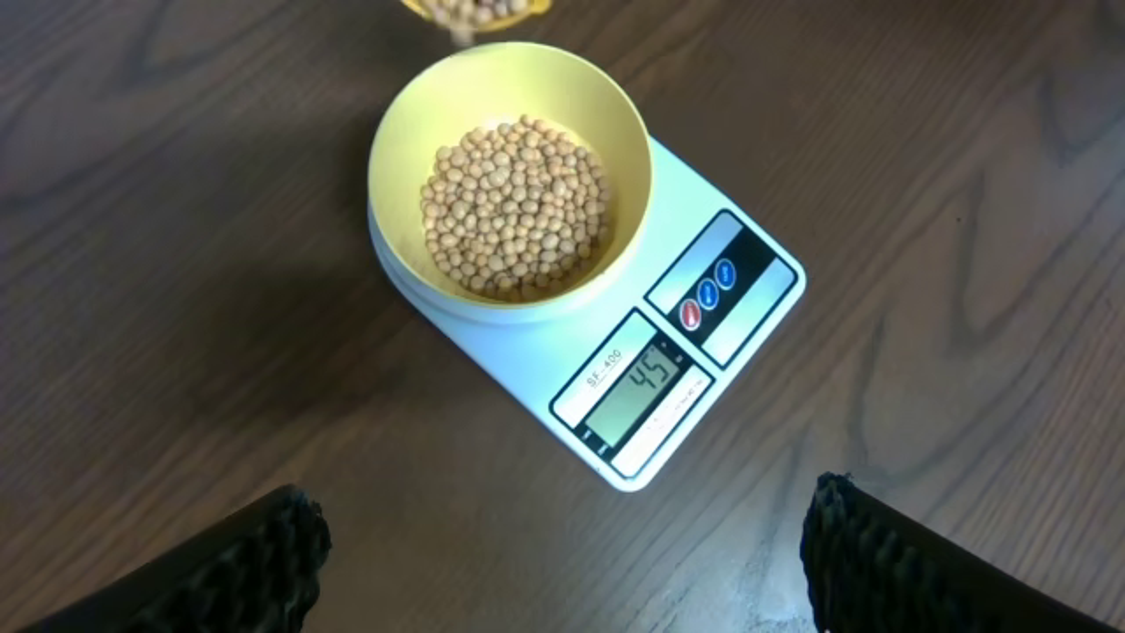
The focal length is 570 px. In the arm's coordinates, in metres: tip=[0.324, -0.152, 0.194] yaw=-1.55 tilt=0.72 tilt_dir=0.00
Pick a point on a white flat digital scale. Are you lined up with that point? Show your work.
White flat digital scale: at (637, 380)
Where the gripper would land if lowered straight down: (558, 488)
Offset right in the image ~ 0.039 m
Offset up in the image ~ 0.053 m
Image right, in the arm's axes = (cos(yaw), sin(yaw)) = (cos(-1.55), sin(-1.55)) = (0.021, -1.000)
Image up, in the arm's axes = (-sin(yaw), cos(yaw)) = (1.000, 0.021)
Move = offset right * image right + offset up * image up = 0.039 * (0.021, -1.000) + 0.053 * (1.000, 0.021) = (0.054, -0.038) m
Target = tip + move = (0.324, -0.152) + (0.054, -0.038) = (0.378, -0.190) m
Length of the move = sqrt(0.054**2 + (-0.038)**2) = 0.066 m
Lined up (within 0.02 m)? 0.066 >= 0.02, so no
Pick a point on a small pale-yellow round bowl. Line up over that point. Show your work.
Small pale-yellow round bowl: at (403, 222)
Where the gripper would land if lowered straight down: (558, 488)
Offset right in the image ~ -0.071 m
Offset up in the image ~ 0.116 m
Image right, in the arm's axes = (cos(yaw), sin(yaw)) = (cos(-1.55), sin(-1.55)) = (0.021, -1.000)
Image up, in the arm's axes = (-sin(yaw), cos(yaw)) = (1.000, 0.021)
Move = offset right * image right + offset up * image up = -0.071 * (0.021, -1.000) + 0.116 * (1.000, 0.021) = (0.115, 0.073) m
Target = tip + move = (0.324, -0.152) + (0.115, 0.073) = (0.439, -0.079) m
Length of the move = sqrt(0.115**2 + 0.073**2) = 0.136 m
Lined up before the move (within 0.02 m)? 0.136 >= 0.02, so no
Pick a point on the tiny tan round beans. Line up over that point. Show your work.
Tiny tan round beans: at (519, 208)
Where the gripper would land if lowered straight down: (558, 488)
Offset right in the image ~ -0.019 m
Offset up in the image ~ 0.130 m
Image right, in the arm's axes = (cos(yaw), sin(yaw)) = (cos(-1.55), sin(-1.55)) = (0.021, -1.000)
Image up, in the arm's axes = (-sin(yaw), cos(yaw)) = (1.000, 0.021)
Move = offset right * image right + offset up * image up = -0.019 * (0.021, -1.000) + 0.130 * (1.000, 0.021) = (0.130, 0.022) m
Target = tip + move = (0.324, -0.152) + (0.130, 0.022) = (0.454, -0.130) m
Length of the move = sqrt(0.130**2 + 0.022**2) = 0.132 m
Lined up before the move (within 0.02 m)? 0.132 >= 0.02, so no
